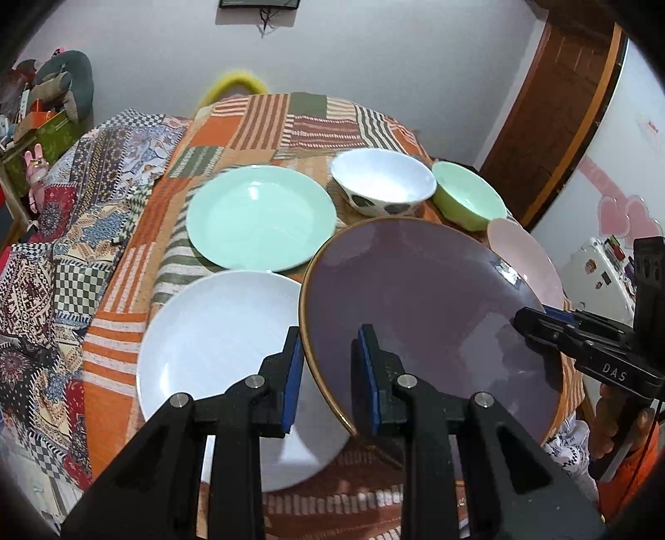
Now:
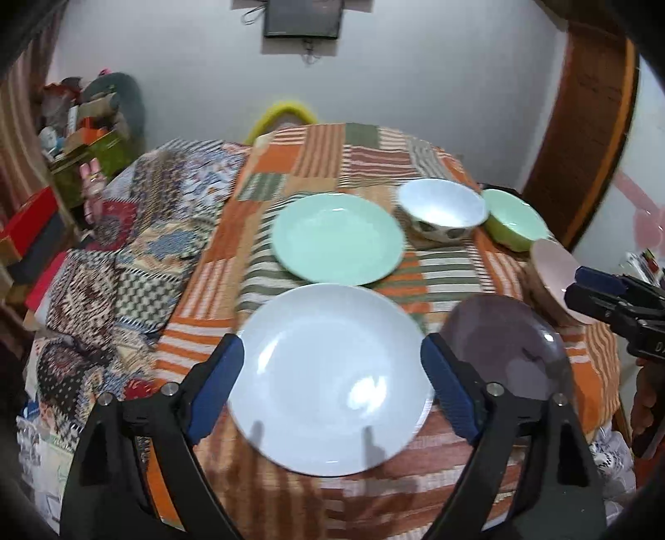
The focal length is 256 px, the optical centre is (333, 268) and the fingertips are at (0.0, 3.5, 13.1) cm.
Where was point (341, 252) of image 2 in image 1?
[262, 232]
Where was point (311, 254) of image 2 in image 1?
[228, 235]
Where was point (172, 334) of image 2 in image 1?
[95, 331]
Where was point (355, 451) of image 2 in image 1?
[276, 463]
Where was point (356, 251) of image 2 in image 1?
[280, 230]
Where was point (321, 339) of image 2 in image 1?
[231, 335]
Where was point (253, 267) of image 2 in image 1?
[169, 253]
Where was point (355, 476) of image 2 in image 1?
[281, 492]
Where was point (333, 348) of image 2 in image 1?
[243, 346]
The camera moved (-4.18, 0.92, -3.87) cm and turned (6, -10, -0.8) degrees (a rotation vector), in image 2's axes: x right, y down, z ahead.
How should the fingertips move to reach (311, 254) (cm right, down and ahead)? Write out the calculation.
Match in image 1: (228, 235)
Lens distortion: too large to triangulate
Depth by eye: about 34.0 cm
Right of the camera: about -3.1 cm
Down from the camera: about -1.9 cm
From the fingertips = (right, down, depth) - fingertips = (-3.1, -1.9, 34.0) - (0.0, 3.5, 13.1) = (-3.1, -5.4, 20.9) cm
Between the fingers? no
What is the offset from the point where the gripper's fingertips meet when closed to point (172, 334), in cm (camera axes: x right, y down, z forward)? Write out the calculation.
Match in image 1: (95, 331)
Lens distortion: too large to triangulate
Depth by eye: about 27.6 cm
Right of the camera: about -21.0 cm
Down from the camera: about 8.6 cm
From the fingertips = (right, down, depth) - fingertips = (-21.0, 8.6, 27.6) - (0.0, 3.5, 13.1) = (-21.0, 5.1, 14.5) cm
Between the fingers? no
